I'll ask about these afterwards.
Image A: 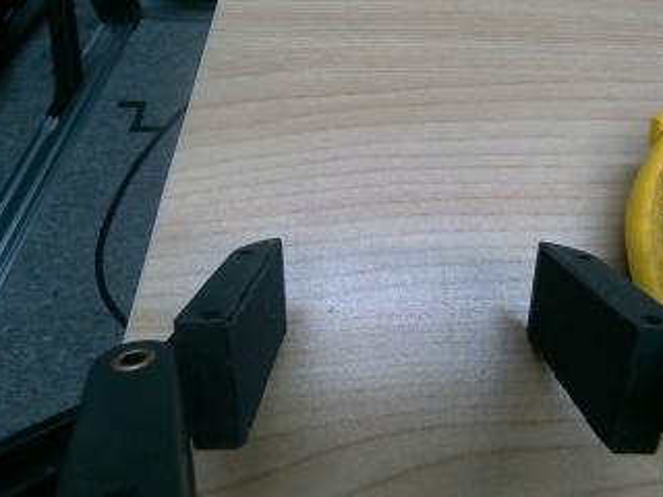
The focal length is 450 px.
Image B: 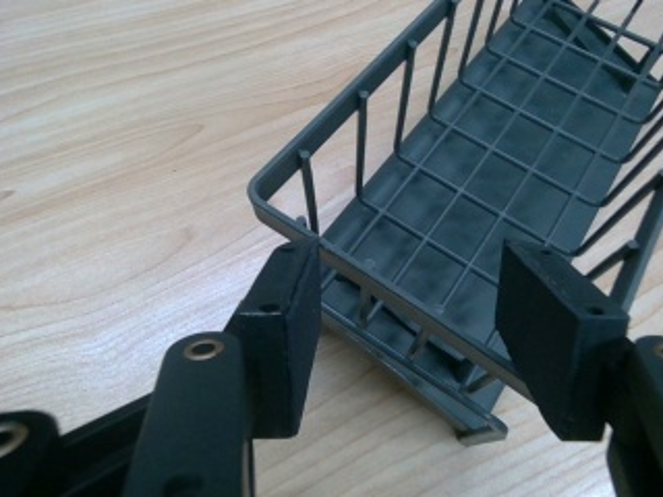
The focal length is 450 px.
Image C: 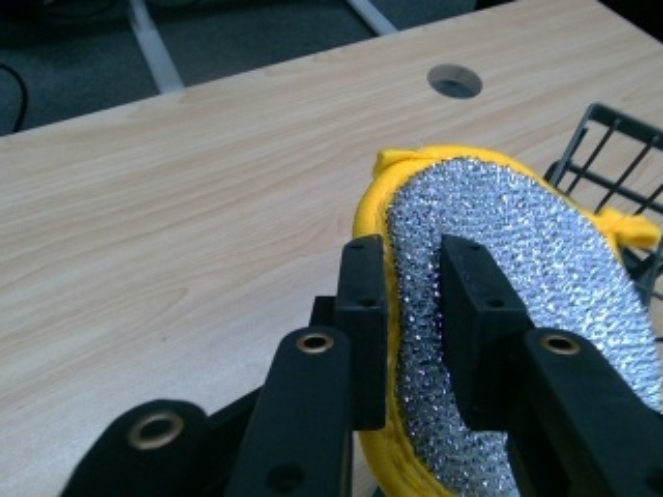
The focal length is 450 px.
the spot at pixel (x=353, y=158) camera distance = 334 millimeters
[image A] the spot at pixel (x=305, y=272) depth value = 119 millimeters
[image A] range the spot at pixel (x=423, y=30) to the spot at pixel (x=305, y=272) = 108 millimeters
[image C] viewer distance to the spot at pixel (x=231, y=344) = 252 millimeters
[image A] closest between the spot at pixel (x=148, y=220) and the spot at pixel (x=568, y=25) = The spot at pixel (x=568, y=25)
